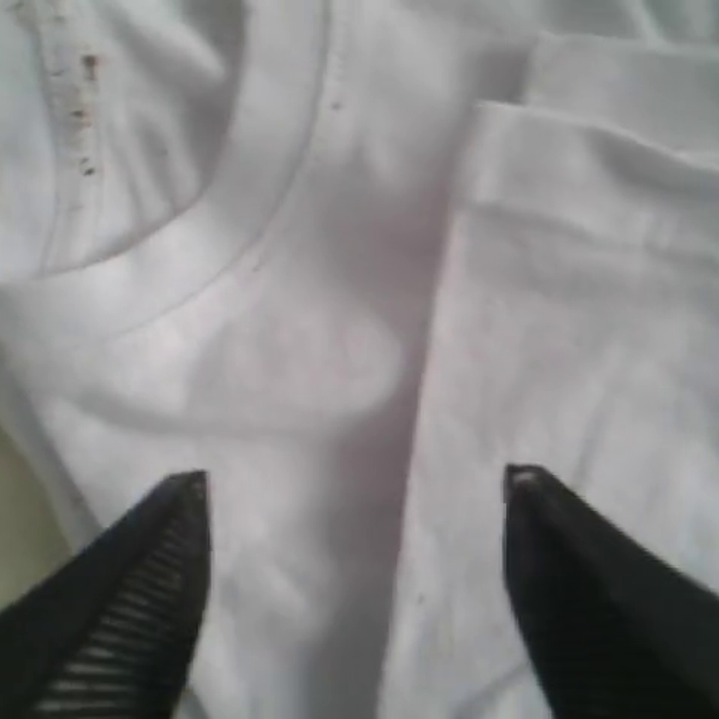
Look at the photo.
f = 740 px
**Do you know how far the fingertips are from the white T-shirt near 196,285, in m?**
The gap between the jaw tips and the white T-shirt near 196,285 is about 0.083m.

